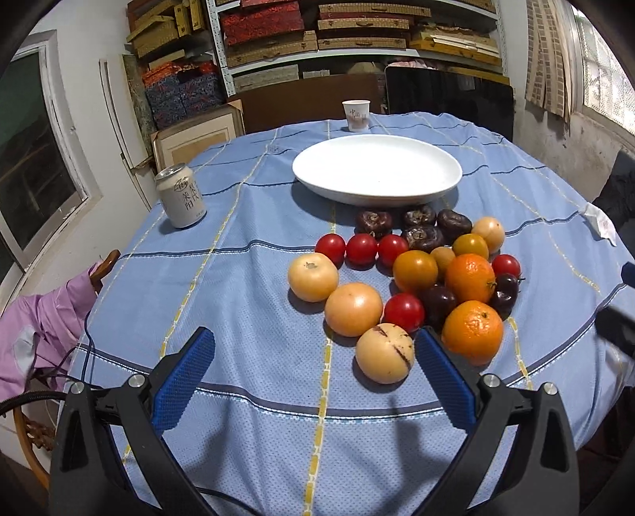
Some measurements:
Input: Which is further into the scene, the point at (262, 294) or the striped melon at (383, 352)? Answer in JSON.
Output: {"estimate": "point at (262, 294)"}
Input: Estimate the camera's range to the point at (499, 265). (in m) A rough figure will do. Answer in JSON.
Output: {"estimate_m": 0.18}
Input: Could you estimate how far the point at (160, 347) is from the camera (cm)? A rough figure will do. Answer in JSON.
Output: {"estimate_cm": 19}
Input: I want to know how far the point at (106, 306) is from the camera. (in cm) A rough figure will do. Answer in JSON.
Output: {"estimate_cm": 23}
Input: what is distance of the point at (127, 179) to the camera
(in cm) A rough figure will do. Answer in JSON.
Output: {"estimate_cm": 110}
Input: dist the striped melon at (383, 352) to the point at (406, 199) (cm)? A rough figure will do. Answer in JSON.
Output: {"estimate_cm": 17}
